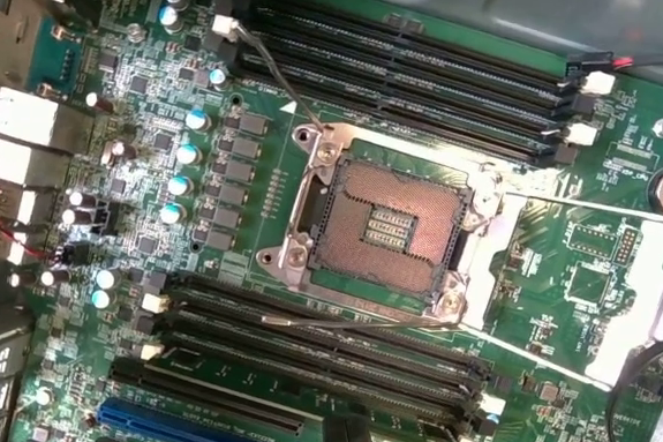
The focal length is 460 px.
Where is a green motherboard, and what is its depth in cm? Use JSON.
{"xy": [569, 274], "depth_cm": 19.9}
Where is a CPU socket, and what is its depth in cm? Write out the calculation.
Position in the image: (417, 237)
Endpoints: (298, 196), (493, 255)
Apparent size = √((493 - 298)² + (255 - 196)²) = 204 px
Actual size ≈ 8.6 cm
Depth = focal length · actual size / apparent size = 460 · 8.6 / 204 = 19.4 cm
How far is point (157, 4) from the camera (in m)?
0.195
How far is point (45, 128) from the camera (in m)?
0.172
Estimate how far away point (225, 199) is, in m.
0.196
